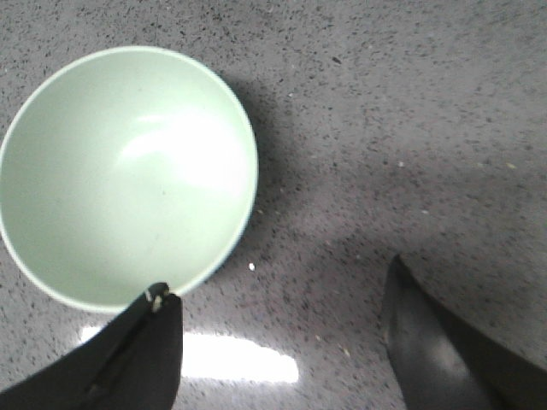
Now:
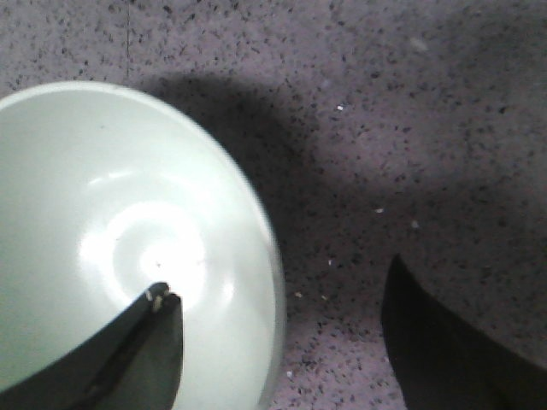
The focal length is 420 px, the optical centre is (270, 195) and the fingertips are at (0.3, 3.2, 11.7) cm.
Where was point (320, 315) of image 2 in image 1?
[274, 225]
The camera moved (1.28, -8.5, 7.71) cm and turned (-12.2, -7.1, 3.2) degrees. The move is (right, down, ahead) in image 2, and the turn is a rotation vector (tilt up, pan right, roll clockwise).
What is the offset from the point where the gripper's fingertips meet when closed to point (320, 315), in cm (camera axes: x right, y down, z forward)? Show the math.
Match in image 1: (274, 225)
Lens distortion: small
Corrected for the turn = (274, 225) rotated by (12.2, 7.1, -3.2) degrees = (326, 133)
Parallax in y = 133 - 315 = -182 px
Pixels from centre = 133 - 195 = -62 px
Depth = (focal length × move down - pixels from centre × move ahead) / parallax = (420 × (-8.5) - (-62) × 7.71) / (-182) = (-3570 - (-478.02)) / (-182) = -3091.98 / (-182) = 17.0 cm
Right of the camera = (x - centre x) × depth / focal length = (320 - 270) × 17.0 / 420 = 2.0 cm
Down from the camera = (y - centre y) × depth / focal length = (315 - 195) × 17.0 / 420 = 4.9 cm
From the fingertips = (right, down, depth) - fingertips = (2.0, 4.9, 17.0) - (0.3, 3.2, 11.7) = (1.7, 1.7, 5.3) cm
Between the fingers? no
